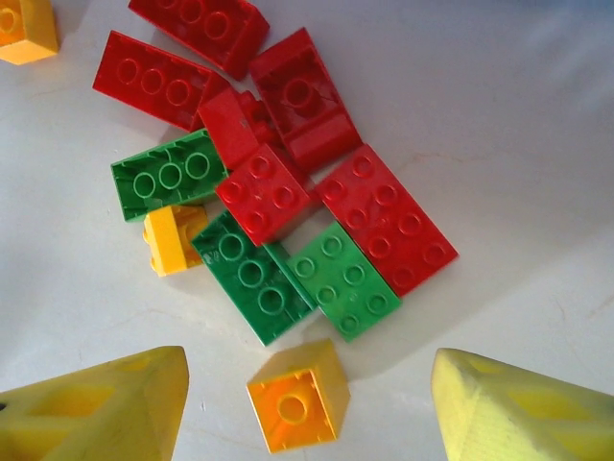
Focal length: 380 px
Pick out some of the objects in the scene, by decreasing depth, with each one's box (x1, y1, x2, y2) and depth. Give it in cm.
- red toy brick: [93, 31, 229, 132]; 18.6 cm
- green toy brick: [111, 130, 228, 222]; 18.5 cm
- green toy brick: [192, 210, 314, 346]; 18.2 cm
- yellow toy brick: [144, 206, 208, 277]; 17.8 cm
- green toy brick: [263, 242, 318, 310]; 17.8 cm
- red toy brick: [129, 0, 270, 80]; 17.7 cm
- green toy brick: [288, 223, 401, 342]; 17.1 cm
- red toy brick: [249, 28, 362, 173]; 16.7 cm
- red toy brick: [199, 87, 282, 170]; 16.7 cm
- red toy brick: [316, 145, 458, 296]; 16.4 cm
- red toy brick: [216, 145, 319, 246]; 15.7 cm
- yellow toy brick: [248, 340, 350, 453]; 15.5 cm

